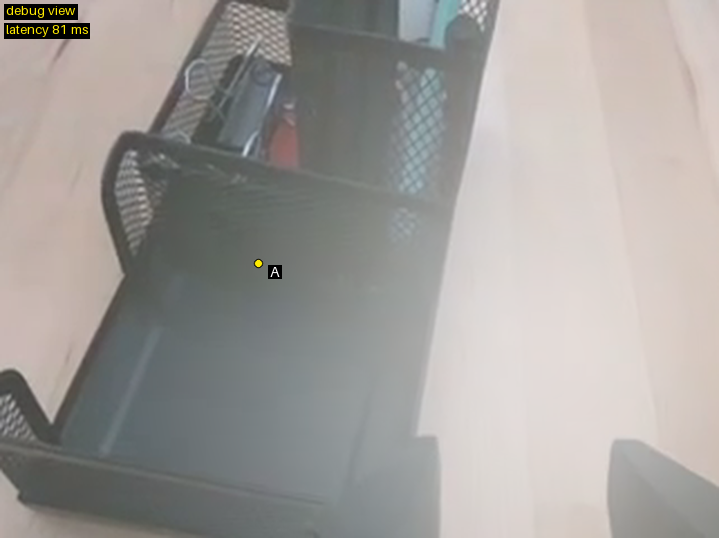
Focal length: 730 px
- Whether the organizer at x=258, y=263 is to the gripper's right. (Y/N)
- N
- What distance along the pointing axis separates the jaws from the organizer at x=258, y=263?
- Still 6.1 inches.
